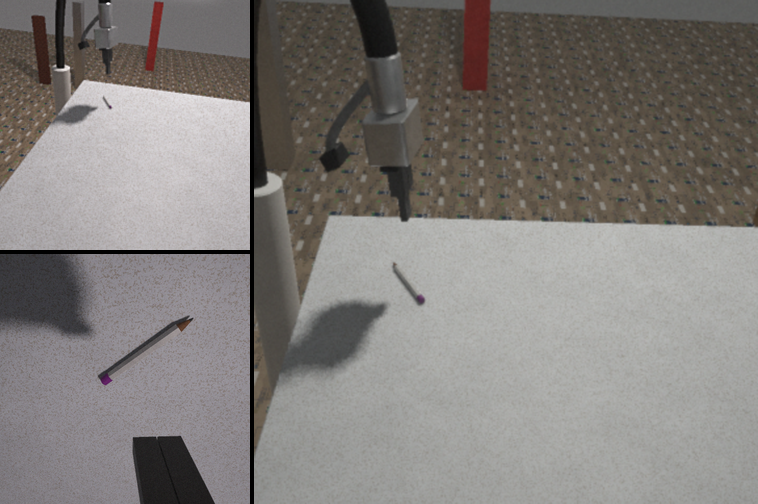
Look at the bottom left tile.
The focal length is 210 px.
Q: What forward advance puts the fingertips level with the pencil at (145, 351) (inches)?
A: 4.5 in
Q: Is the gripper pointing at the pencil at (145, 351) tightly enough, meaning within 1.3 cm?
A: No
